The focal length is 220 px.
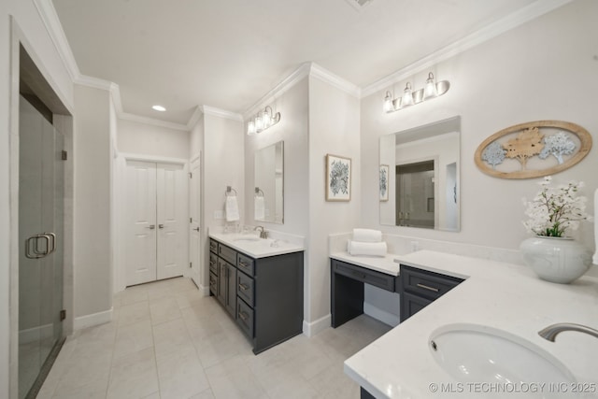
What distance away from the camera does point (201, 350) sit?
1.98 meters

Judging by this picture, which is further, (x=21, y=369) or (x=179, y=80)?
(x=179, y=80)

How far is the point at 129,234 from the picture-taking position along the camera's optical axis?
3482mm

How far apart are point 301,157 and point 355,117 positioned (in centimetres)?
90

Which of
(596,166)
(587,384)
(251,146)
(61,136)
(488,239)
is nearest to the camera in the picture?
(587,384)

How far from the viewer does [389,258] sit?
220 cm

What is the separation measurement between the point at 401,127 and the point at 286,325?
227 cm

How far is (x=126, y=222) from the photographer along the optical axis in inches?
136

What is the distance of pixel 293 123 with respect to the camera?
242 centimetres

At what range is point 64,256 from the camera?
2.21 meters

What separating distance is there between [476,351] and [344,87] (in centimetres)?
250

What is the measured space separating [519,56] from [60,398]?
398cm

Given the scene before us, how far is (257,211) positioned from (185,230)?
5.41 ft

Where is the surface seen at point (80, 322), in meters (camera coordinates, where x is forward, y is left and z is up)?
(2.34, 2.28, -1.29)

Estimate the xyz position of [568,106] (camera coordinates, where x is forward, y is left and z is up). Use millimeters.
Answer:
(1438, -1731, 600)

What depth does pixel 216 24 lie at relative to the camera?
1.71 metres

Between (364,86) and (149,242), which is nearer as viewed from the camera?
(364,86)

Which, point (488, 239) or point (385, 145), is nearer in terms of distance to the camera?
point (488, 239)

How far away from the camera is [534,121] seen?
1.55 meters

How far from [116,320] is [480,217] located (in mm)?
3740

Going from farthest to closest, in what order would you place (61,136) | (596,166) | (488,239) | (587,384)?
(61,136), (488,239), (596,166), (587,384)

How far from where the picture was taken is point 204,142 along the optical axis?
315 centimetres

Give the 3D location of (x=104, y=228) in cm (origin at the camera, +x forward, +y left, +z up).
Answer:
(248, 216, -32)
